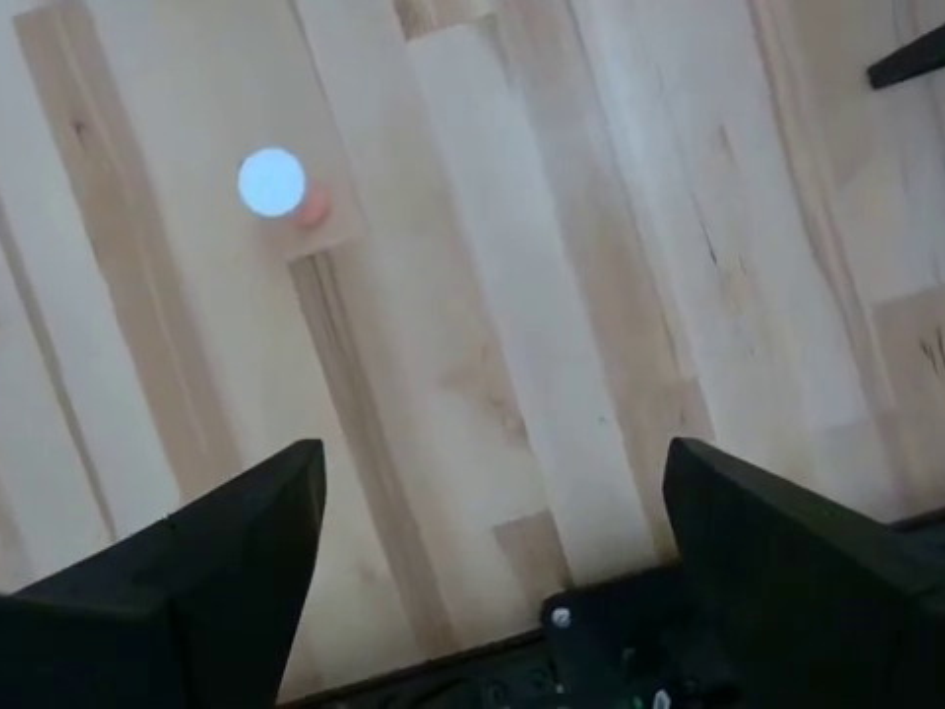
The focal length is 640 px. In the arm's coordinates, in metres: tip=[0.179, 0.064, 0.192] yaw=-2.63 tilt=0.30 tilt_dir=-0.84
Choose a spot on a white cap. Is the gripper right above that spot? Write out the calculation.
White cap: at (270, 174)
Going straight down, the gripper lands at: (491, 372)
Offset right in the picture ≈ -0.087 m
Offset up in the picture ≈ 0.082 m
Picture right, in the arm's axes = (cos(yaw), sin(yaw)) = (cos(-2.63), sin(-2.63)) = (-0.872, -0.490)
Picture up, in the arm's axes = (-sin(yaw), cos(yaw)) = (0.490, -0.872)
Move = offset right × picture right + offset up × picture up = -0.087 × (-0.872, -0.490) + 0.082 × (0.490, -0.872) = (0.116, -0.029) m
New position = tip + move = (0.179, 0.064) + (0.116, -0.029) = (0.295, 0.035) m
Length of the move = √(0.116² + (-0.029)²) = 0.120 m
Lined up (within 0.02 m)? 0.120 ≥ 0.02, so no
